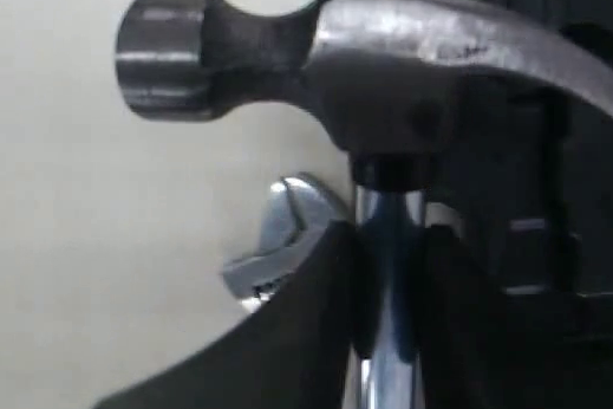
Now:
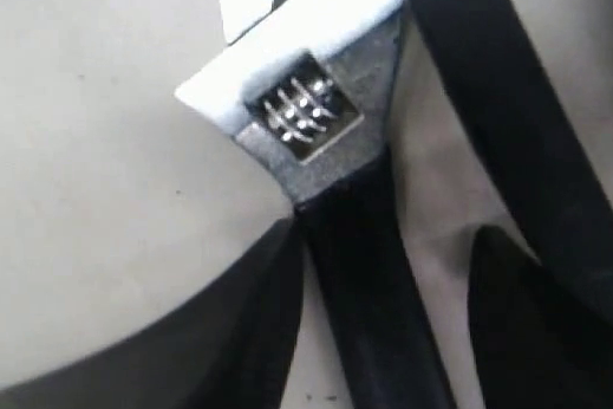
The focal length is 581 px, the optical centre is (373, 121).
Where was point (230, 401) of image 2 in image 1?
on the gripper
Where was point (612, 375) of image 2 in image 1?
on the gripper
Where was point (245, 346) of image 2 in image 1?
on the gripper
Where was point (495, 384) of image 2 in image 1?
on the gripper
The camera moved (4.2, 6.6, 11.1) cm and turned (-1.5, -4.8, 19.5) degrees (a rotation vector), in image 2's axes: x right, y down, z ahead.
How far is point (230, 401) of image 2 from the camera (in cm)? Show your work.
In image 1: it moves with the camera, so can't triangulate
Depth by eye ≈ 6.7 cm
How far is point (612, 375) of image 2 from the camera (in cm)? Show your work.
In image 1: it moves with the camera, so can't triangulate
Depth by eye ≈ 6.7 cm
